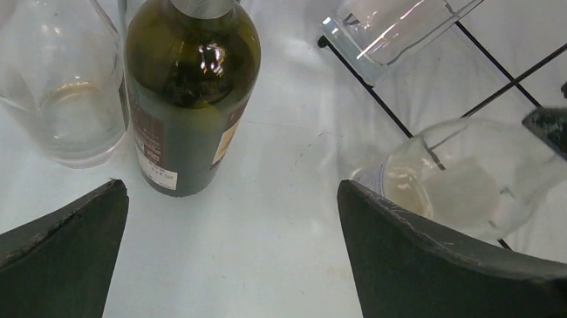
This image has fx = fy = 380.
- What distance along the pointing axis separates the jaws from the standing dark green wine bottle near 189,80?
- Approximately 55 millimetres.
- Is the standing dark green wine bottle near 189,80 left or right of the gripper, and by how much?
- 19 millimetres to the left.
